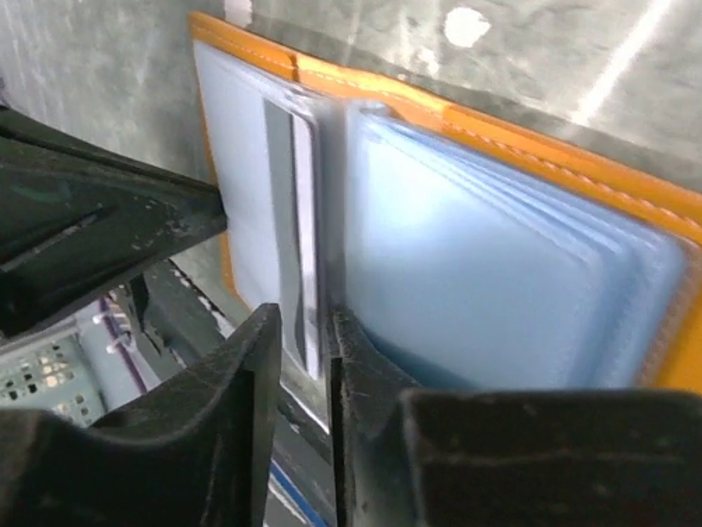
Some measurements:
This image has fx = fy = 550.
Taking point (x=305, y=288) as the reference, how far behind it is point (x=200, y=140) in depth? In millimeters, please. 51 mm, approximately.
Taking point (x=508, y=333) as the reference, how far behind it is point (x=84, y=408) in depth? In millimeters, please. 641 mm, approximately.
Taking point (x=578, y=271) as the reference, how far behind it is point (x=13, y=10) in depth? In millimeters, please. 302 mm, approximately.
I'd like the distance from the camera to point (x=196, y=32). In millimeters, please. It's roughly 164 mm from the lens.
What distance separates point (x=13, y=10) from point (x=305, y=288)? In millimeters, please. ~382 mm
